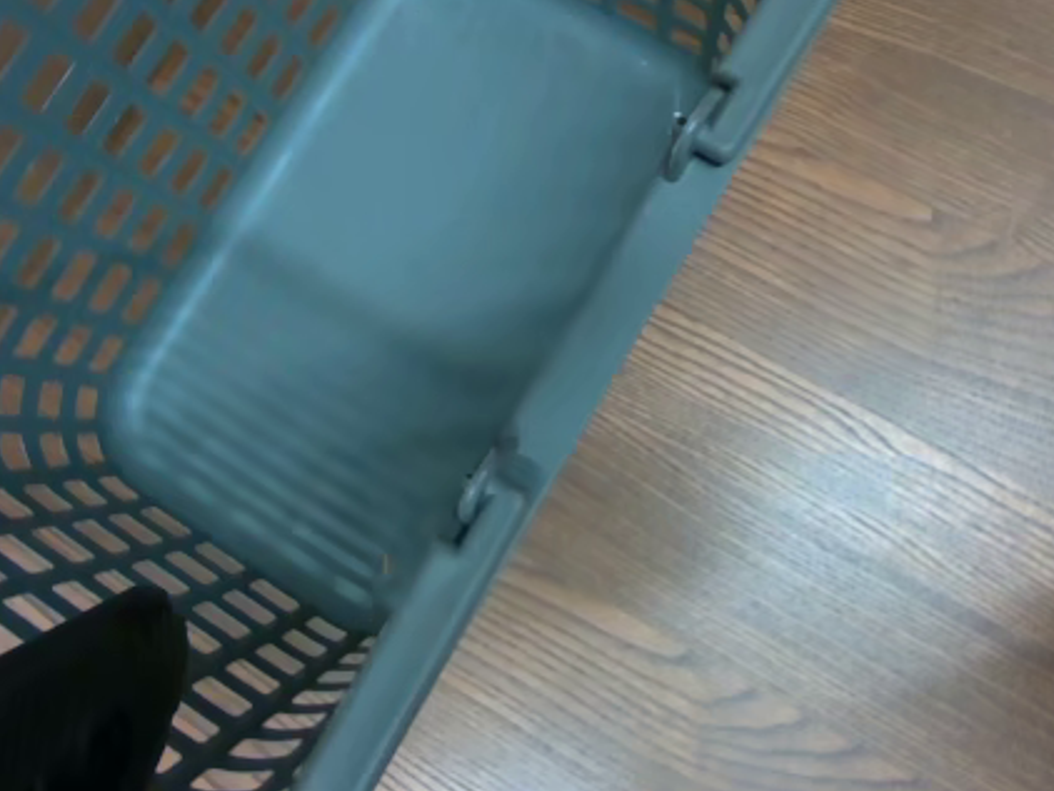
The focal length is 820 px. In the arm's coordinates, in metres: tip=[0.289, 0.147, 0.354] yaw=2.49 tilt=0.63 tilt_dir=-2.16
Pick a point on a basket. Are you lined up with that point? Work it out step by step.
Basket: pixel (275, 155)
Going straight down, the gripper lands at: (645, 519)
Offset right in the picture ≈ -0.214 m
Offset up in the picture ≈ 0.205 m
Picture right, in the arm's axes = (cos(yaw), sin(yaw)) = (cos(2.49), sin(2.49)) = (-0.795, 0.606)
Picture up, in the arm's axes = (-sin(yaw), cos(yaw)) = (-0.606, -0.795)
Move = offset right * picture right + offset up * picture up = -0.214 * (-0.795, 0.606) + 0.205 * (-0.606, -0.795) = (0.046, -0.293) m
New position = tip + move = (0.289, 0.147) + (0.046, -0.293) = (0.335, -0.146) m
Distance to move = sqrt(0.046^2 + (-0.293)^2) = 0.297 m
Lined up (within 0.02 m)? 0.297 >= 0.02, so no
